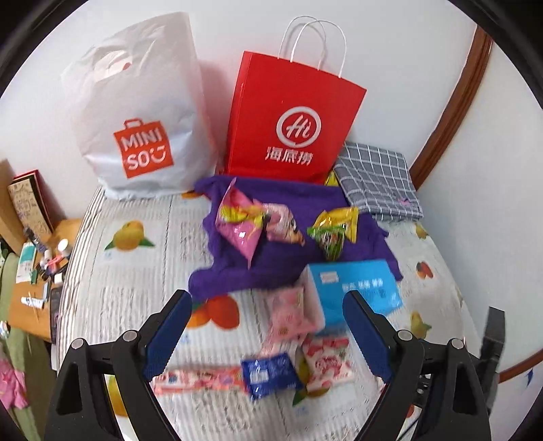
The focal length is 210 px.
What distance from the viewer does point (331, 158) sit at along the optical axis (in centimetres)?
41.5

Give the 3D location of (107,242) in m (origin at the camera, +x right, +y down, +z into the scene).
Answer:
(-0.261, 0.011, 0.267)

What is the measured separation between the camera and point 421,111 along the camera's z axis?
17.45 inches

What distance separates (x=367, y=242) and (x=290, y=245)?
17.8 centimetres

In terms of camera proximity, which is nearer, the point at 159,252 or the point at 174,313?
the point at 174,313

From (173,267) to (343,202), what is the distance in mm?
375

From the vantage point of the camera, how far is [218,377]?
188mm

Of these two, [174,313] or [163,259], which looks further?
[163,259]

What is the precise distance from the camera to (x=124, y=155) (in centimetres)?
26.3

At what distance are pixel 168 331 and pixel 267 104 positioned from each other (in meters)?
0.339

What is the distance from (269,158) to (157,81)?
0.835 feet

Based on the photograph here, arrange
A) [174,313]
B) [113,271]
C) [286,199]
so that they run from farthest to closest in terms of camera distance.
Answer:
[286,199] → [113,271] → [174,313]

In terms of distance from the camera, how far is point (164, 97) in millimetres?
209

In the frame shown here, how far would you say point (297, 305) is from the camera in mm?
256

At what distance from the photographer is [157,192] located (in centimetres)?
35.3

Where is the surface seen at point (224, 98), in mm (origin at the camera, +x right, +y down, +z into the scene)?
(-89, -284, 358)

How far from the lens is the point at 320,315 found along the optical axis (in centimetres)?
23.3
